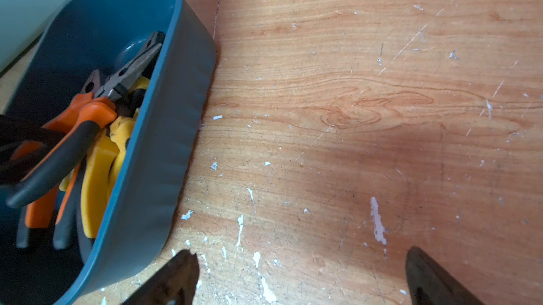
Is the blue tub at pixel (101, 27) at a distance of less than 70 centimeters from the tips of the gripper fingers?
Yes.

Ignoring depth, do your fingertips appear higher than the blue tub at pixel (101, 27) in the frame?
No.

